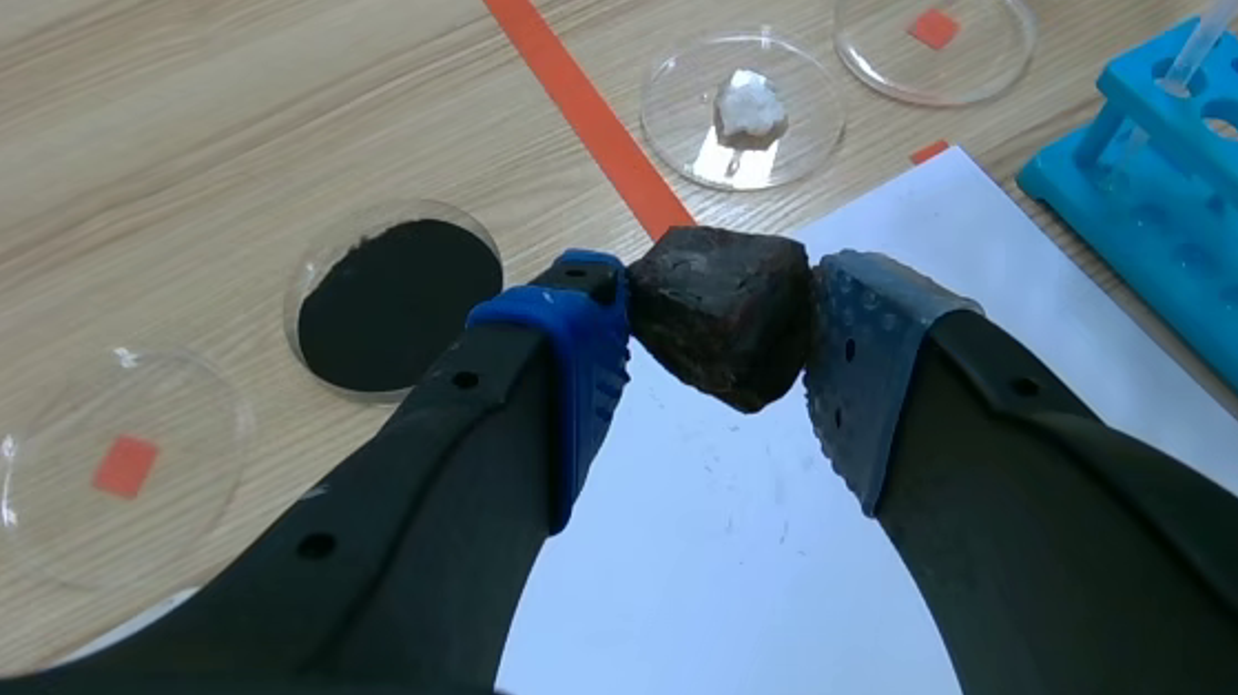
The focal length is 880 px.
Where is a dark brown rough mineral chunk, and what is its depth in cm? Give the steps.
Position in the image: (718, 299)
Opposite edges: (630, 319), (811, 319)
Size in pixels = 811 - 630 = 181 px
Real size ≈ 2.9 cm
Distance = focal length × real size / size in pixels = 880 × 2.9 / 181 = 14.1 cm
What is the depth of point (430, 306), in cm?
34.8
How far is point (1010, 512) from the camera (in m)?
0.095
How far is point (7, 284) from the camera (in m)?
0.368
